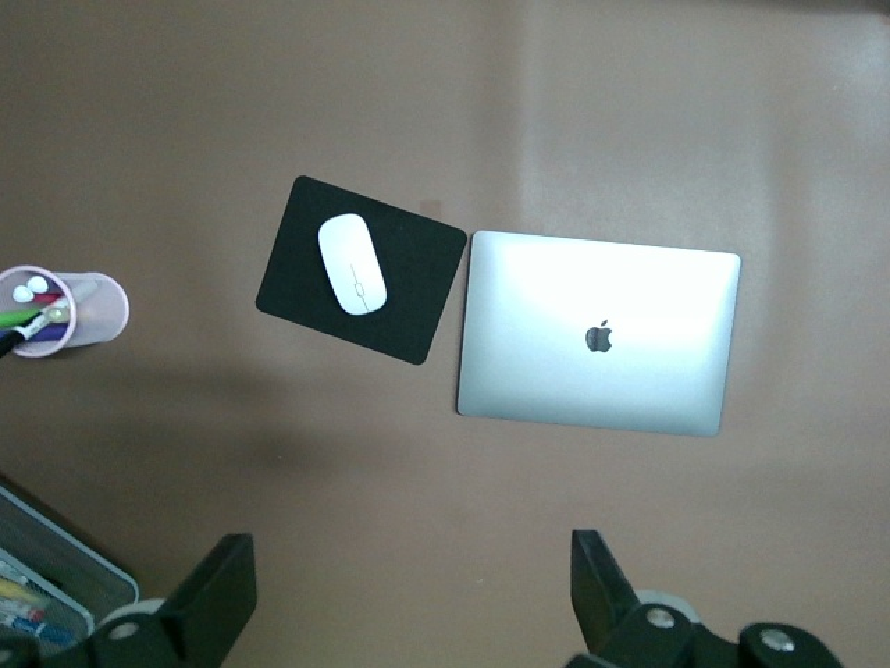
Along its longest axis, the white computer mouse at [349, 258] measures 11.1 cm.
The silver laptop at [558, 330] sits 61.3 cm from the camera.
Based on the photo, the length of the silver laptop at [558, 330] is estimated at 29.9 cm.
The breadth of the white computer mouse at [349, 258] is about 5.5 cm.
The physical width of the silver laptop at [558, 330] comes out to 20.9 cm.
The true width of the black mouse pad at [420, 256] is 20.5 cm.
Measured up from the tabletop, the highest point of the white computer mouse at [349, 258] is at 2.1 cm.
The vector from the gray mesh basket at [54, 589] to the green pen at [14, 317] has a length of 27.2 cm.
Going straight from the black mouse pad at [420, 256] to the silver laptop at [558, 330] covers 17.7 cm.
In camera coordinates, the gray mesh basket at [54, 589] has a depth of 53.4 cm.
